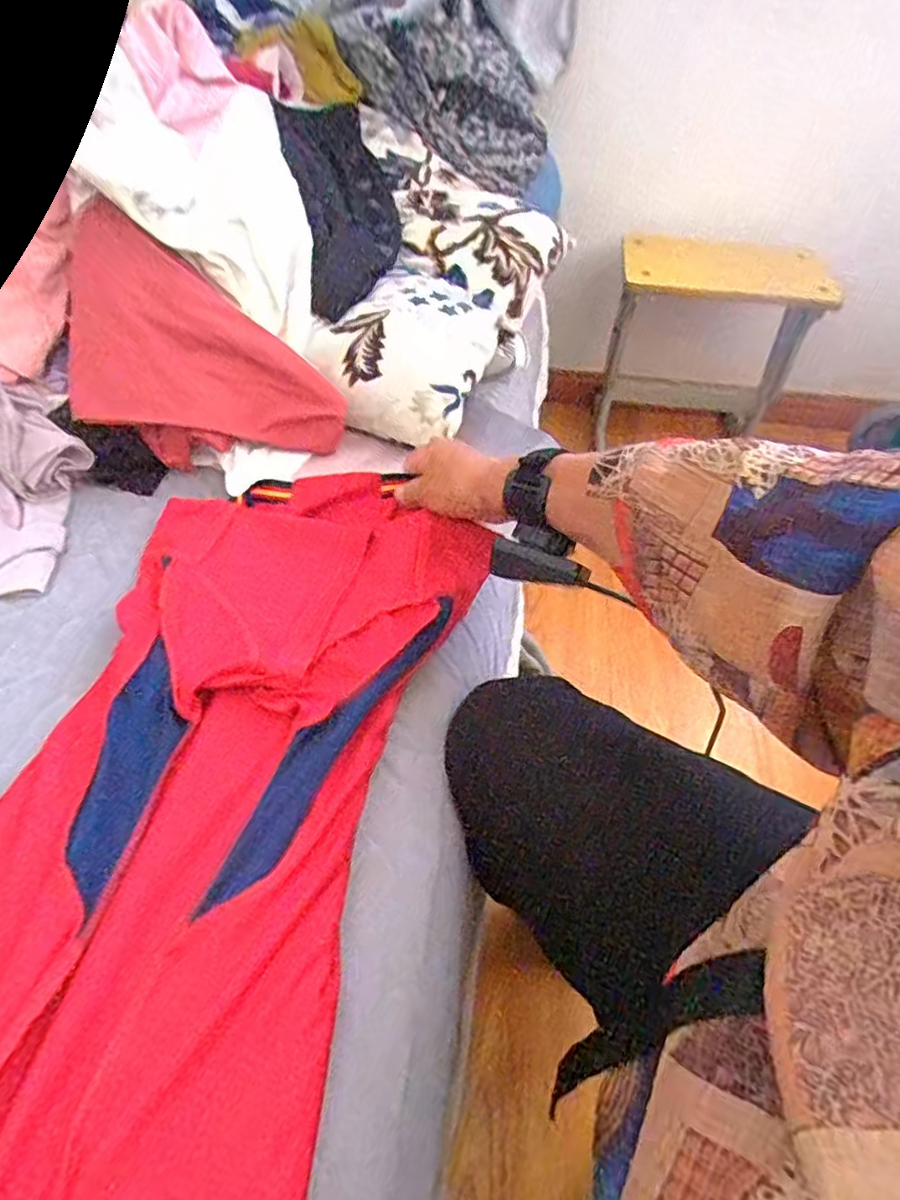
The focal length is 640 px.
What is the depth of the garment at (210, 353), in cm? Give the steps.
Opposite edges: (73, 231), (336, 447)
Physical size: about 30.7 cm
Size in the image = sqrt((336 - 73)^2 + (447 - 231)^2) = 340 px
Depth = focal length * physical size / size in the image = 640 * 30.7 / 340 = 57.8 cm
